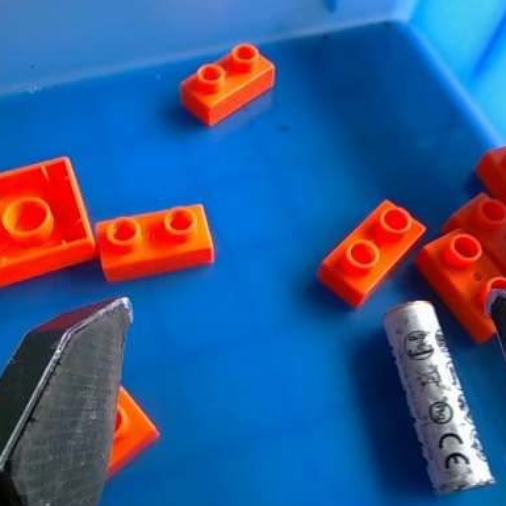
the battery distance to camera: 12.1 cm
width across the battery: 1.3 cm
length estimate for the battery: 4.7 cm
